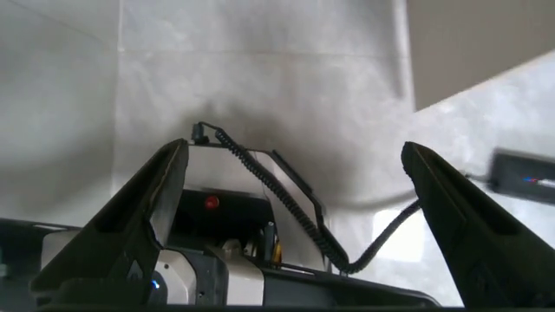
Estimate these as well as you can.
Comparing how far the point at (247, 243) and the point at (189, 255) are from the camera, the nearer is the point at (189, 255).
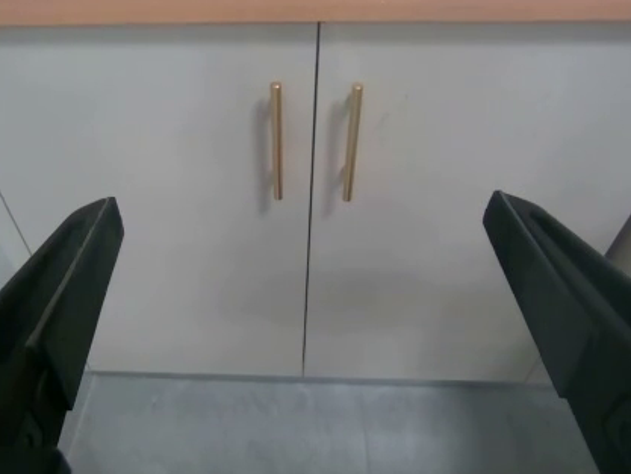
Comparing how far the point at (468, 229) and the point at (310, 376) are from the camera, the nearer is the point at (468, 229).
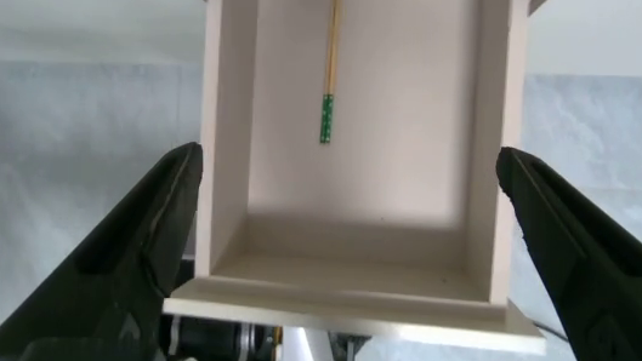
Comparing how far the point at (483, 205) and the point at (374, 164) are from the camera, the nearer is the point at (483, 205).
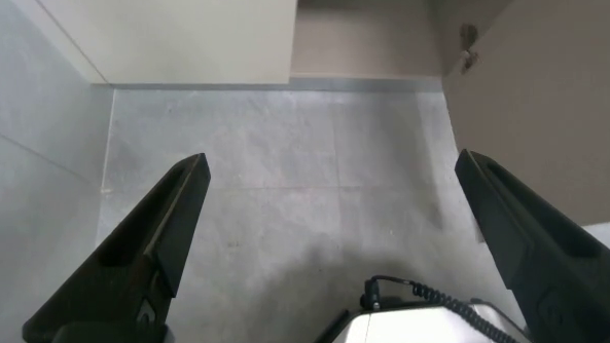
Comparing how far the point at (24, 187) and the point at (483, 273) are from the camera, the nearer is the point at (24, 187).
